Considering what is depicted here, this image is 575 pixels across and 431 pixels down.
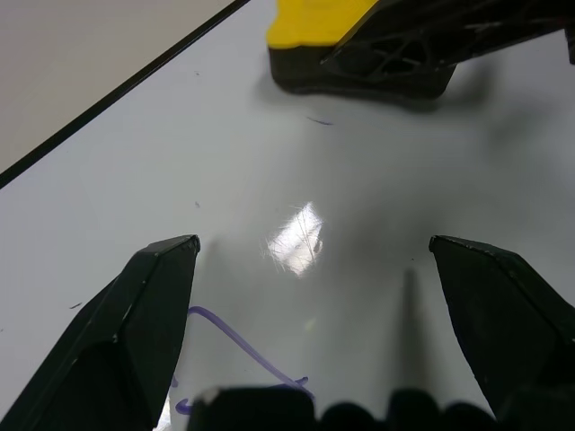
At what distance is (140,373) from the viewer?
64 mm

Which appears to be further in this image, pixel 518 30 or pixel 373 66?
pixel 373 66

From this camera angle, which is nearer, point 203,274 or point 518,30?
point 518,30

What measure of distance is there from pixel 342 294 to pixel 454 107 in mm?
94

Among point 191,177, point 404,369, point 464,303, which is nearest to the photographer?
point 464,303

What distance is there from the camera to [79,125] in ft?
0.46

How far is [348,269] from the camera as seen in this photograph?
0.12 m

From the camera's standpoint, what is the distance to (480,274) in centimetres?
7.9

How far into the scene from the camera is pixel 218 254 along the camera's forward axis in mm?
119

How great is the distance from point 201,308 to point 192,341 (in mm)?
10

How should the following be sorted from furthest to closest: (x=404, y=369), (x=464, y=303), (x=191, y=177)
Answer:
(x=191, y=177), (x=404, y=369), (x=464, y=303)

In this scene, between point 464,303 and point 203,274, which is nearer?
point 464,303

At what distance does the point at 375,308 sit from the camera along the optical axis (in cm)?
11.3

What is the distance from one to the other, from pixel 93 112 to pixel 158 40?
0.158 ft

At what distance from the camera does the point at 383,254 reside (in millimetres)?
120

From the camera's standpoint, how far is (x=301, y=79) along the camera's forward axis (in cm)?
15.0

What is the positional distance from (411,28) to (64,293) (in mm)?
129

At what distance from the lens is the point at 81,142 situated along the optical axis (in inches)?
5.38

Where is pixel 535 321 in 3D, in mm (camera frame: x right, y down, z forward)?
(45, 19, 63)

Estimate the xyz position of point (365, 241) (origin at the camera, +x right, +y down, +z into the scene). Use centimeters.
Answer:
(2.7, 0.9, 12.3)

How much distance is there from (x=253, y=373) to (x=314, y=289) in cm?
3.2

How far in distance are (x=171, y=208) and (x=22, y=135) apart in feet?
0.23

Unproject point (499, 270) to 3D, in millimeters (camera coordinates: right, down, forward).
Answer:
(44, 11, 72)
